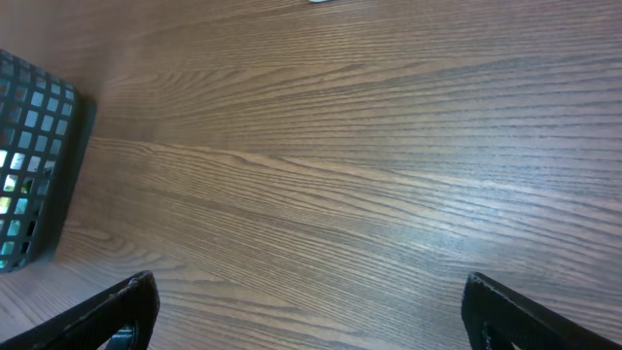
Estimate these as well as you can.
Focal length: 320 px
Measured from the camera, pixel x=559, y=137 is 10.4 in away.
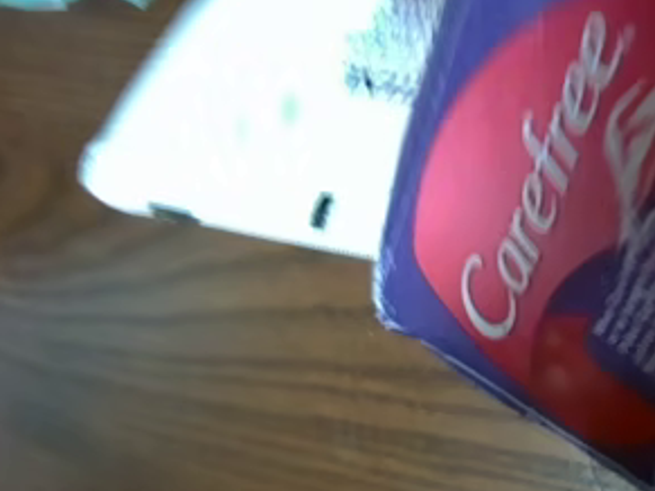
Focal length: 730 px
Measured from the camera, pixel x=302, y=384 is 8.0 in away.
